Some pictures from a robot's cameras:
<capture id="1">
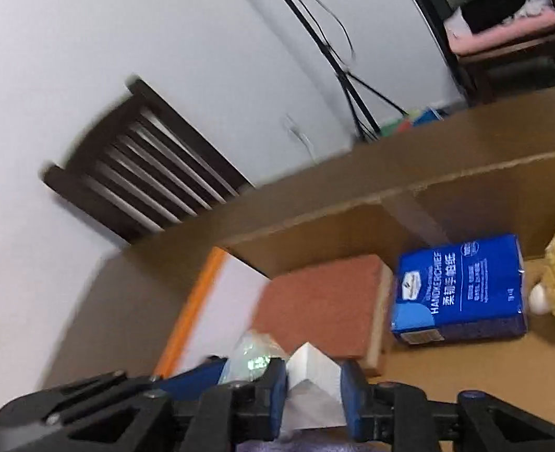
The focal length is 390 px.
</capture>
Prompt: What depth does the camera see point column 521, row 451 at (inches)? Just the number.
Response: 2.1

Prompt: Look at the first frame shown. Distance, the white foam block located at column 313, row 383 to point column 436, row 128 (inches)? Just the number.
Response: 12.0

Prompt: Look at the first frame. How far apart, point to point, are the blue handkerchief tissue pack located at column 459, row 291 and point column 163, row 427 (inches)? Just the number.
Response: 6.5

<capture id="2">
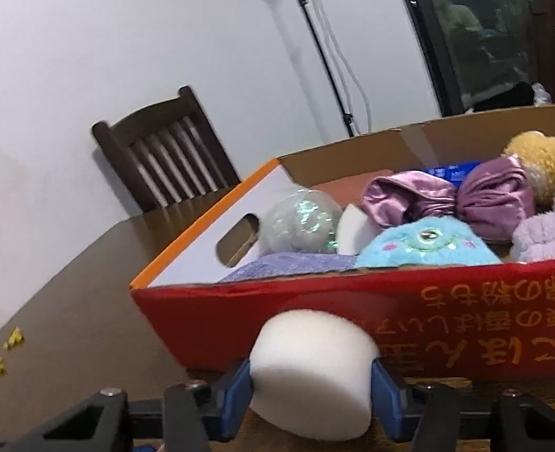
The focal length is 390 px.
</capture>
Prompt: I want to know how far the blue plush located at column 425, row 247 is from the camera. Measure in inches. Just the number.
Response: 7.5

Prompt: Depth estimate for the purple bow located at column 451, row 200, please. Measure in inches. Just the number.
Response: 9.7

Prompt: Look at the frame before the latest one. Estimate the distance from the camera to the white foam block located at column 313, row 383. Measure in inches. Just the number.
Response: 4.9

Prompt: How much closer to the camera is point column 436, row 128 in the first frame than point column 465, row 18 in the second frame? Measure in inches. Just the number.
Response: 44.1

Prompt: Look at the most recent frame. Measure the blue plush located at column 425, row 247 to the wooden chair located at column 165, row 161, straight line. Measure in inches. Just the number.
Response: 34.8

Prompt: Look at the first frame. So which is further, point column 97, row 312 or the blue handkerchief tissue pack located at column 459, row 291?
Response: point column 97, row 312

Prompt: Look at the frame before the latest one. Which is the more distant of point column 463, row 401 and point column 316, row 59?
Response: point column 316, row 59

